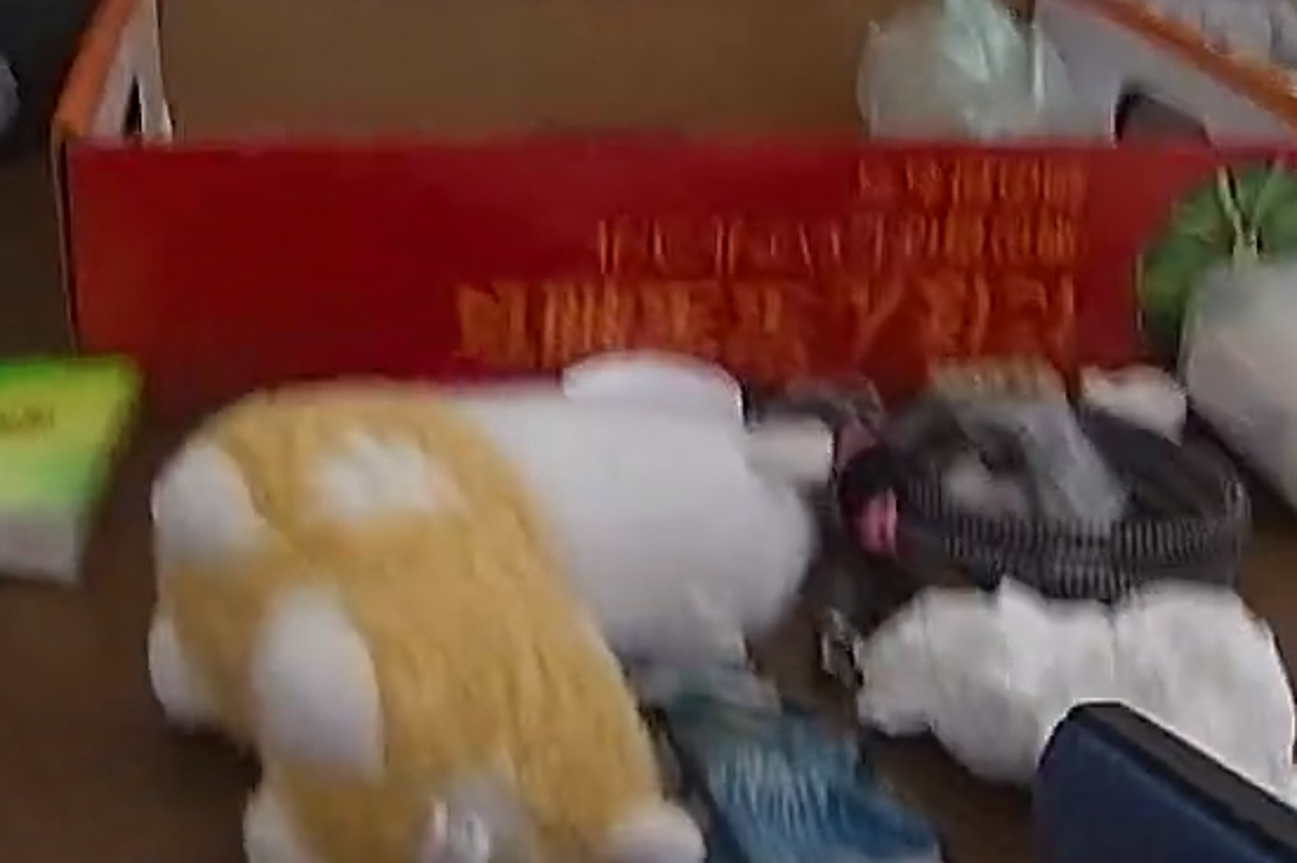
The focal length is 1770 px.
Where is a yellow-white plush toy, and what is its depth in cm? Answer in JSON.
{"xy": [402, 585], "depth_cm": 24.4}
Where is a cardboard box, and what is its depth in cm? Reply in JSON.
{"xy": [312, 161], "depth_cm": 37.9}
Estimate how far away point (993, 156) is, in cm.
39.6
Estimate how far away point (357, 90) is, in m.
0.60
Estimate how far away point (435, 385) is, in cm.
40.4
